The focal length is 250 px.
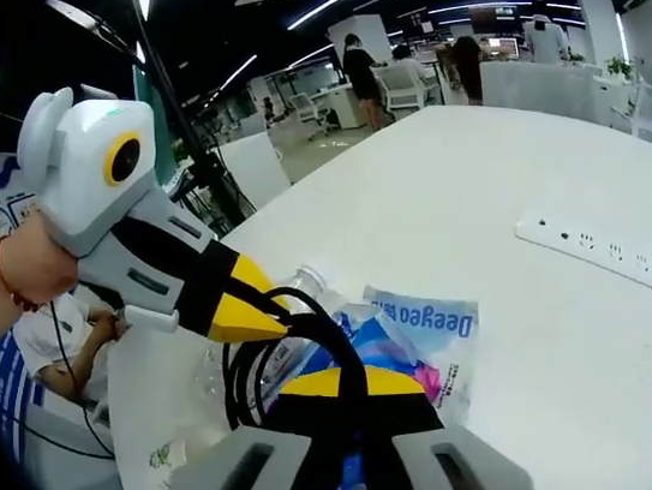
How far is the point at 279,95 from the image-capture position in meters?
4.796

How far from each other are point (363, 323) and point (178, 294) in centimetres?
11.9

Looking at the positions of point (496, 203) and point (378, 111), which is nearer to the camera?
point (496, 203)

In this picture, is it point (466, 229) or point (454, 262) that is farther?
point (466, 229)

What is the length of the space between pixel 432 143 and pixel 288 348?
0.487 m

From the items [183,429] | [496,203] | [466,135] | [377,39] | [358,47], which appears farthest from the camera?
[377,39]

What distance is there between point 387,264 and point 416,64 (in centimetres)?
287.5

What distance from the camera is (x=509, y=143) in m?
0.373

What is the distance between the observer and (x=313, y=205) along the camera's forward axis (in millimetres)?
437

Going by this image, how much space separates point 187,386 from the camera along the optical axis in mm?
229

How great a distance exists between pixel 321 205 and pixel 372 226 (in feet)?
0.420

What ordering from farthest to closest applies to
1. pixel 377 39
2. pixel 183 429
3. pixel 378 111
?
1. pixel 377 39
2. pixel 378 111
3. pixel 183 429

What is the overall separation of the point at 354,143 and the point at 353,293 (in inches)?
131.36

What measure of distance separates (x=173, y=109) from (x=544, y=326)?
2.261 ft

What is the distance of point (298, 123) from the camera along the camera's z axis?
4.466 metres

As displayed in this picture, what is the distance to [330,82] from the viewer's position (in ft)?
15.639

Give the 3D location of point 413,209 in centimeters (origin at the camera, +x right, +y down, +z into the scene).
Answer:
(11.6, -4.8, 32.1)

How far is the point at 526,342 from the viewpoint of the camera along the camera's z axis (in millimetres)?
137

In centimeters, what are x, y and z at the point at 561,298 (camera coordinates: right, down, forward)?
(20.0, 4.4, 14.3)

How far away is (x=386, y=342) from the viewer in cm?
15.6

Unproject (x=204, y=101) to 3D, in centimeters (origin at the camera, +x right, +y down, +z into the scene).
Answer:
(-262.0, -303.0, 430.7)

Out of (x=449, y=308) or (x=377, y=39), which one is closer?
(x=449, y=308)

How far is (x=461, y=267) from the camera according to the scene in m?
0.220
